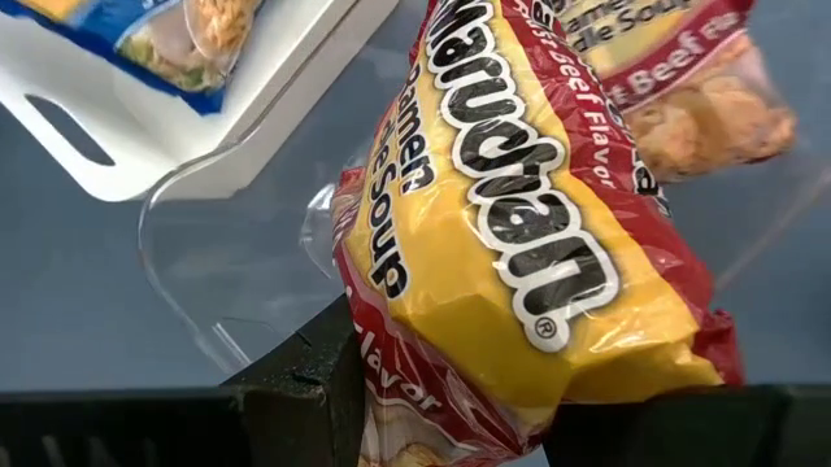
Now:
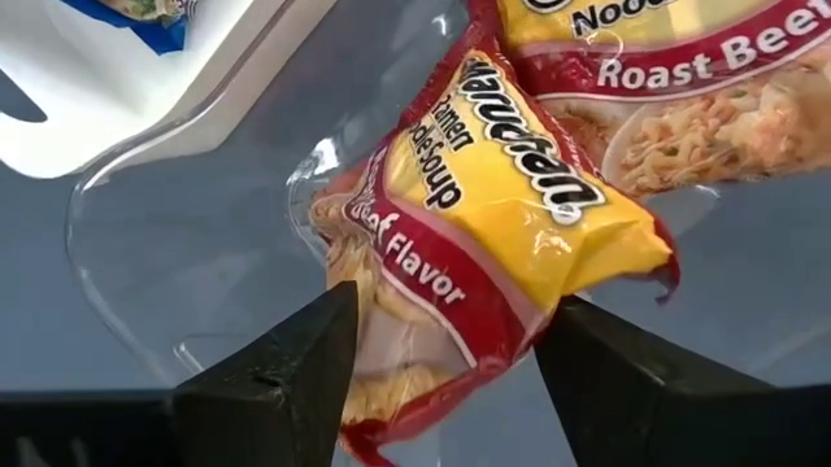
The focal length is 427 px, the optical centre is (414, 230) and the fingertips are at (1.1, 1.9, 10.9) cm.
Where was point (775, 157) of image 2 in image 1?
[684, 159]
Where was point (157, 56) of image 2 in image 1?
[200, 117]
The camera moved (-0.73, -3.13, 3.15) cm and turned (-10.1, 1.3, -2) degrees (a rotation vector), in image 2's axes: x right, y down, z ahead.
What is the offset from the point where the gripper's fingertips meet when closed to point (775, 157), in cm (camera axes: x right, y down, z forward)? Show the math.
Same point in image 1: (684, 159)
Lens distortion: small
With the camera's turn undone = (684, 159) rotated by (10.1, -1.3, 2) degrees = (686, 90)
Shift in x = 686 − 775 = -89 px
Pixels from centre = 686 − 414 = 272 px
Depth = (focal length × move right − pixels from centre × move ahead) / shift = (427 × (-0.73) − 272 × 3.15) / (-89) = (-311.71 − 856.8) / (-89) = -1168.51 / (-89) = 13.1 cm
Right of the camera ≈ 11.3 cm
Down from the camera ≈ -2.3 cm
Offset = (right, down, depth) − fingertips = (11.3, -2.3, 13.1) − (1.1, 1.9, 10.9) = (10.2, -4.2, 2.2) cm
Would the fingertips close on that exact spot? no
